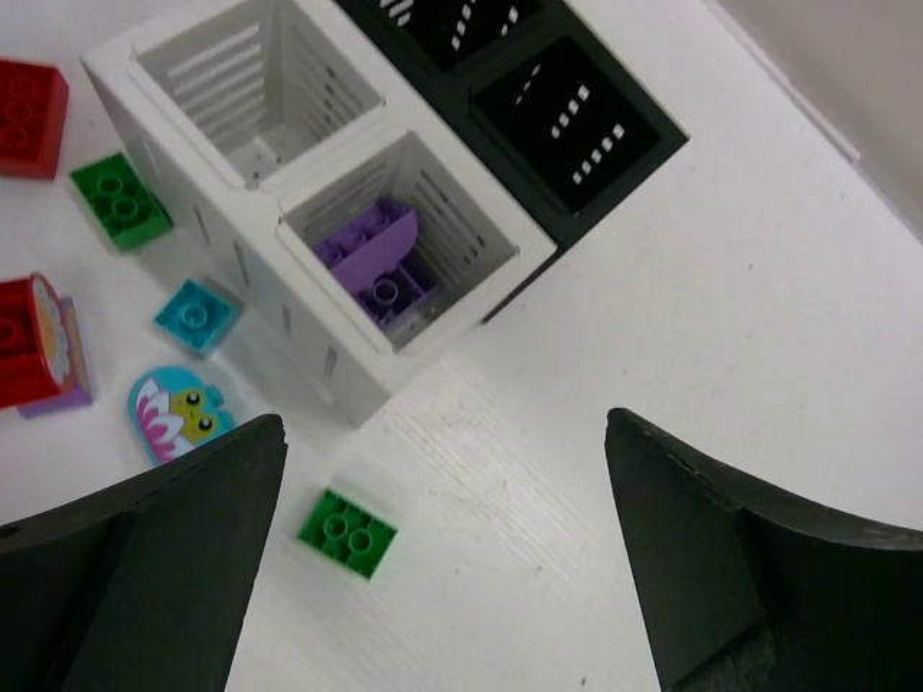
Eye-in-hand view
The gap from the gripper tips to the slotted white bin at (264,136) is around 27.9 cm.
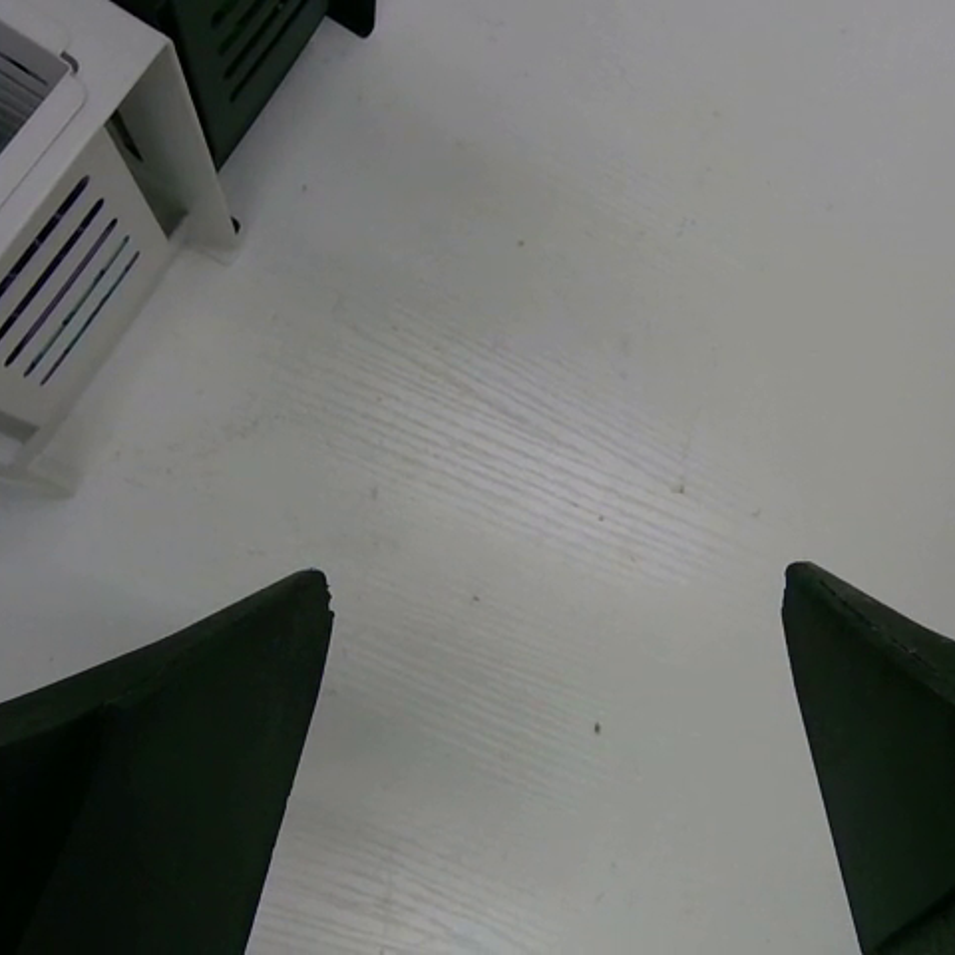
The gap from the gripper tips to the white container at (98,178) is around 16.0 cm.
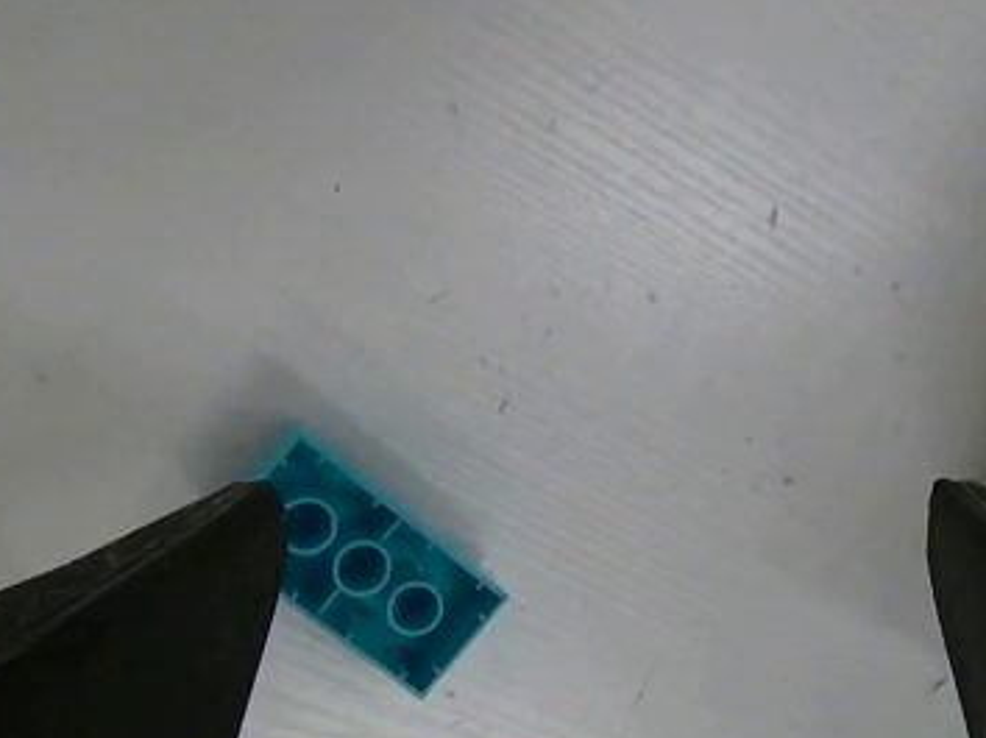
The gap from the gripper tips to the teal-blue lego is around 11.5 cm.
